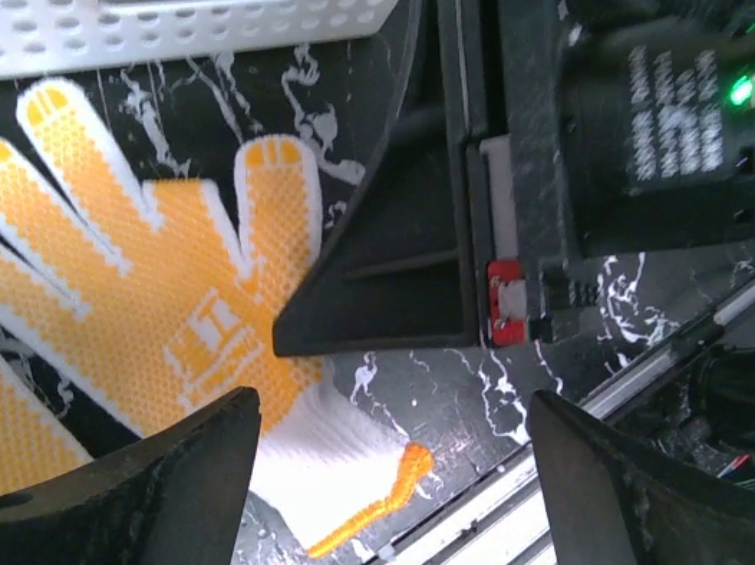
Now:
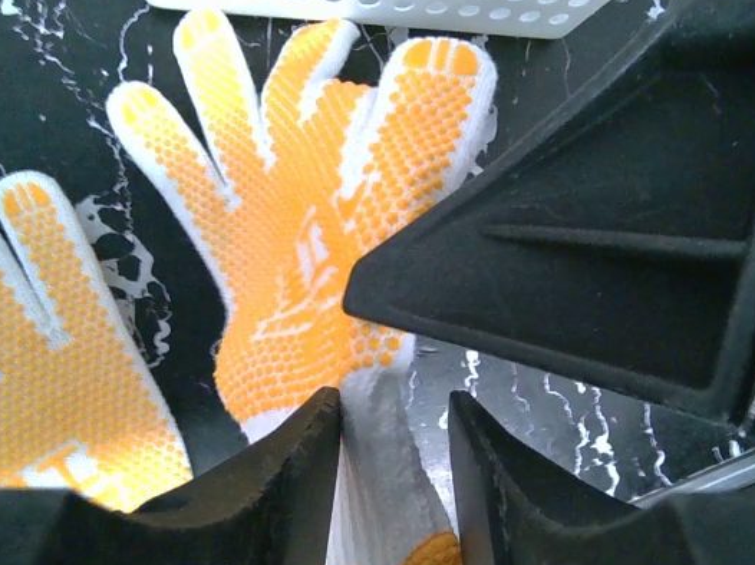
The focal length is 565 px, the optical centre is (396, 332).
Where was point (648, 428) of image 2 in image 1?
[541, 360]
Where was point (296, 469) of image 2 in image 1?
on the gripper
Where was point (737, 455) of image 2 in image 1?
[625, 365]
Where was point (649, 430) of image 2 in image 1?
[543, 362]
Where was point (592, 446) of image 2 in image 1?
[495, 389]
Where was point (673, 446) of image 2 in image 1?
[568, 371]
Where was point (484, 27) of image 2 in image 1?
[301, 38]
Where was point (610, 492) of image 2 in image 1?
[522, 426]
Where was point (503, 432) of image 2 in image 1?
on the gripper
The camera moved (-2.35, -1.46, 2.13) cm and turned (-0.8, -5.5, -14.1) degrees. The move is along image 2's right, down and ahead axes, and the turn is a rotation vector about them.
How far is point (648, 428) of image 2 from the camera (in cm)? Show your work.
Same point in image 1: (541, 360)
Lens distortion: small
Without the rotation = (541, 360) rotated by (0.8, 5.5, 14.1) degrees = (589, 395)
Shift in x = 589 - 648 = -59 px
Pixels from centre = 589 - 396 = 193 px
Depth = (focal length · move right - pixels from centre · move ahead) / shift = (565 · (-2.35) - 193 · 2.13) / (-59) = (-1327.75 - 411.09) / (-59) = -1738.84 / (-59) = 29.5 cm
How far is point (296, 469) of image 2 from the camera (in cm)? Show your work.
Same point in image 1: it moves with the camera, so can't triangulate
Estimated depth ≈ 9.2 cm
